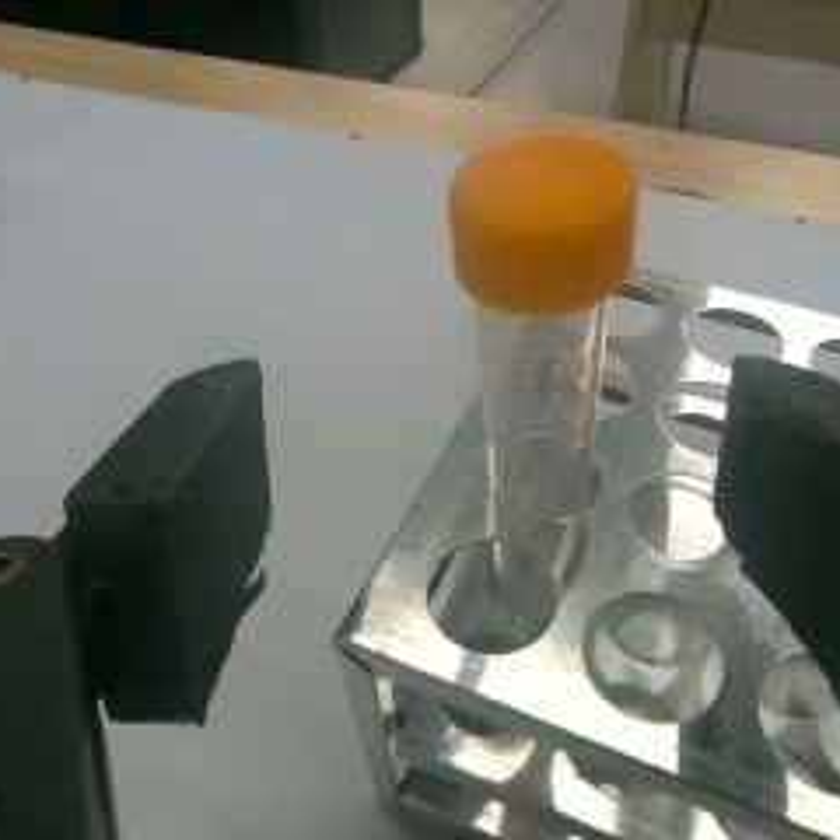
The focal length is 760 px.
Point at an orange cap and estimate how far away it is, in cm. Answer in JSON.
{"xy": [540, 187], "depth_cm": 8.2}
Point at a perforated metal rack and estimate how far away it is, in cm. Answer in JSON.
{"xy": [593, 698], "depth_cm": 9.9}
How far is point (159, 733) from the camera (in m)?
0.17
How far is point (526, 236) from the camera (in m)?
0.08
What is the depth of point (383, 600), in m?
0.11
